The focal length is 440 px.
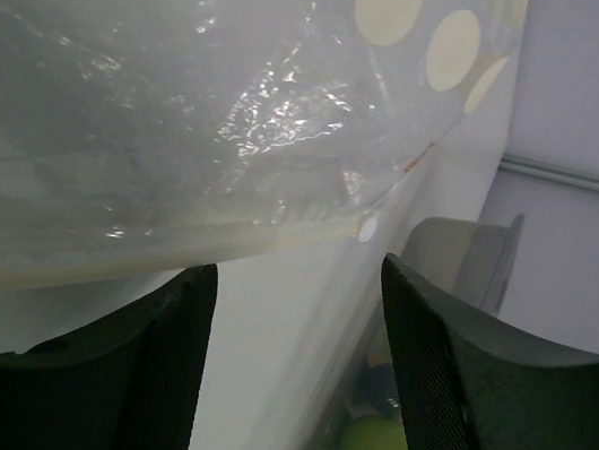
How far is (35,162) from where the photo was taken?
0.291ft

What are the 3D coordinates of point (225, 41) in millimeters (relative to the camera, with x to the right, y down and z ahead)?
(-21, -51, 120)

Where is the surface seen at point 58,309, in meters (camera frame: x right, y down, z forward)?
(-0.060, 0.021, 0.110)

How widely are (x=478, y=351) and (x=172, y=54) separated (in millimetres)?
94

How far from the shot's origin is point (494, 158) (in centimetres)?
78.7

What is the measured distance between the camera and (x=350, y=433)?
0.399 metres

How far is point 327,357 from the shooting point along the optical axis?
1.023 feet

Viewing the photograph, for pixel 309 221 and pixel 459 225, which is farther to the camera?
pixel 459 225

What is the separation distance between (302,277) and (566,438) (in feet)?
0.595

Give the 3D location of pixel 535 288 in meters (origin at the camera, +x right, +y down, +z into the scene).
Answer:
(0.441, 0.119, 0.824)

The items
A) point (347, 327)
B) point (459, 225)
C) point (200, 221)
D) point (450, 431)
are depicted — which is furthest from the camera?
point (459, 225)

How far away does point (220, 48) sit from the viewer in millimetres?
120

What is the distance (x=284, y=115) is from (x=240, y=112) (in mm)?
24

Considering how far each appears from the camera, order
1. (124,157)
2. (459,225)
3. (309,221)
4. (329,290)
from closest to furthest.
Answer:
(124,157) → (309,221) → (329,290) → (459,225)

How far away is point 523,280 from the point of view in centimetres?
83.5

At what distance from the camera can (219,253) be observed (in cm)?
15.2

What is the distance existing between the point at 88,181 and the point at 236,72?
54 millimetres

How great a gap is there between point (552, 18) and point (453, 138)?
0.322 m

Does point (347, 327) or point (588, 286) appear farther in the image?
point (588, 286)

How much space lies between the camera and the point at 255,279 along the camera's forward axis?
191 mm

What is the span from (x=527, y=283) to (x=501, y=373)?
873 mm

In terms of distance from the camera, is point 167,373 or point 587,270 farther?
point 587,270

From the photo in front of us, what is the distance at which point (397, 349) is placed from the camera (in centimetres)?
12.8
